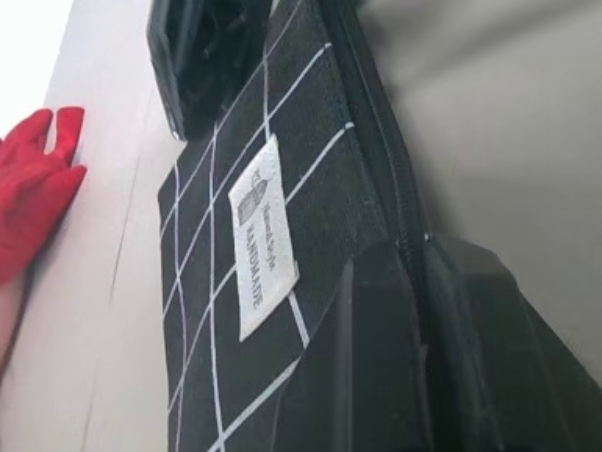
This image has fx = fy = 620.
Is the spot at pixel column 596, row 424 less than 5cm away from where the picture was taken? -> No.
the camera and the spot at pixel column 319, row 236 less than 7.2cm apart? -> No.
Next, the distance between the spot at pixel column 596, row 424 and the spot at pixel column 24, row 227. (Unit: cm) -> 45.1
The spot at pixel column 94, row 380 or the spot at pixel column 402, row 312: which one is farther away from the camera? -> spot at pixel column 94, row 380
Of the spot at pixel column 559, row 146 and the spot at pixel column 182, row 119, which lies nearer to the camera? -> spot at pixel column 559, row 146
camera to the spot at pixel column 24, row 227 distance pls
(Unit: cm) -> 45.2
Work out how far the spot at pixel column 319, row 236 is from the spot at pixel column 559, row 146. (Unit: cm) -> 5.3
